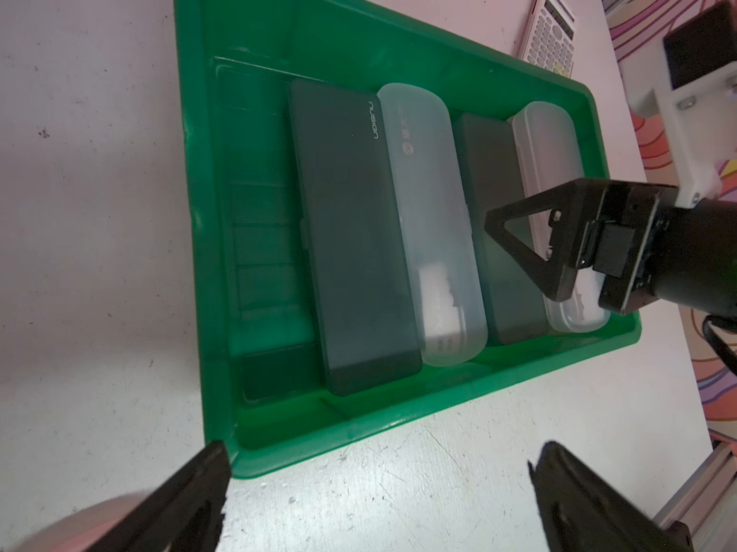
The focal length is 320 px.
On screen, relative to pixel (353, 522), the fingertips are higher.
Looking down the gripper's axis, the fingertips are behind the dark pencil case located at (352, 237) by 14.1 centimeters.
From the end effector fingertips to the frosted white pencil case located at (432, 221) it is 18.9 centimeters.
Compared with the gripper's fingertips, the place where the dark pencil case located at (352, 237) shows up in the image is higher.
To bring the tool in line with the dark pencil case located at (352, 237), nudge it left.
